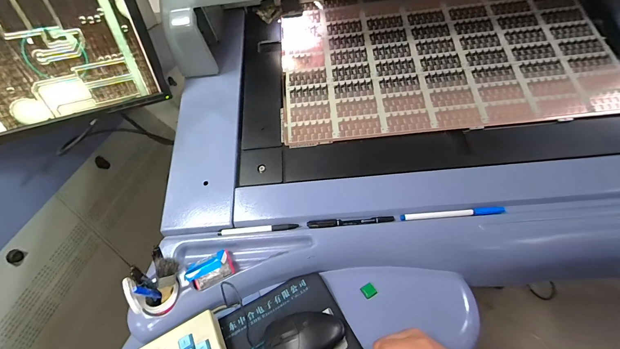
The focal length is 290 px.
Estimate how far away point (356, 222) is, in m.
0.467
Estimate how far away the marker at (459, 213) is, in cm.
46.7
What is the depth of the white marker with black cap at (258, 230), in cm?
48.1
